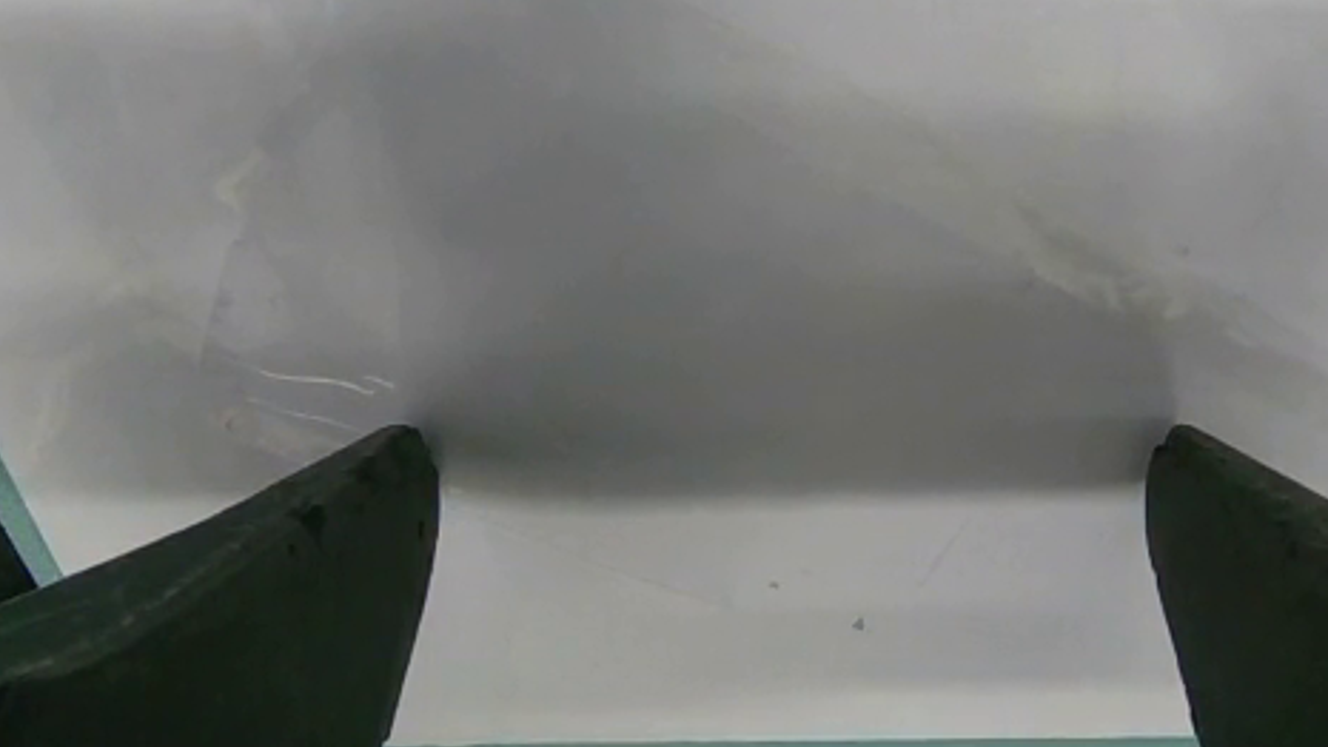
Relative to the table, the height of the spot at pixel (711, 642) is 0.0 centimeters.
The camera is 11.1 centimeters above the table.
